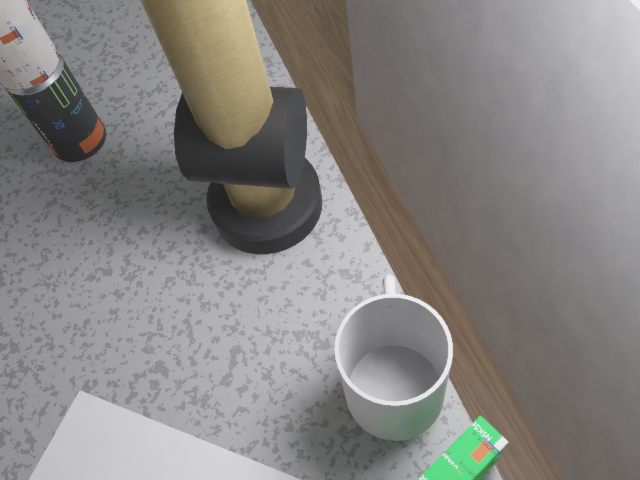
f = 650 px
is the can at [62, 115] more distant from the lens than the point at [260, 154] Yes
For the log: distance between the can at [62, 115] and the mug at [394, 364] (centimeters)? Roughly 43.3 cm
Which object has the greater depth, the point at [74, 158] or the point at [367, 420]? The point at [74, 158]
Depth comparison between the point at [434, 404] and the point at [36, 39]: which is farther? The point at [36, 39]
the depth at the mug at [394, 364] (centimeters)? Roughly 59.0 cm
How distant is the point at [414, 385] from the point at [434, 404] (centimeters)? Roughly 7.4 cm
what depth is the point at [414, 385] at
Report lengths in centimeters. Roughly 57.8 cm
